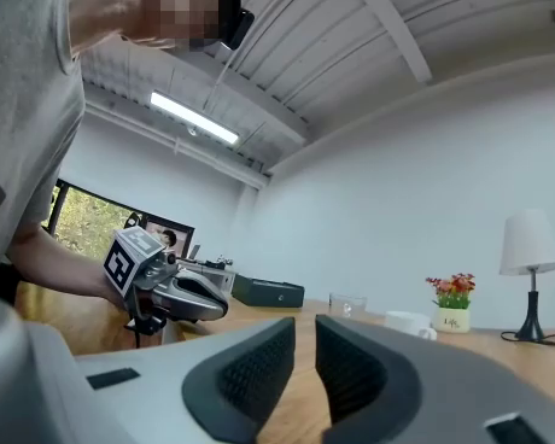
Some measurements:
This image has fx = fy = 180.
(1) Compare the depth of the point at x=291, y=163 and the point at x=333, y=227. Which is farther? Tell me briefly.
Solution: Probably the point at x=291, y=163.
(2) Seen from the camera, which is farther off, the point at x=313, y=151 or the point at x=196, y=180? Tell me briefly.
Solution: The point at x=196, y=180 is further.
(3) Which of the point at x=323, y=60 and the point at x=427, y=99 is the camera farther from? Tell me briefly.
Solution: The point at x=323, y=60, it's more distant.
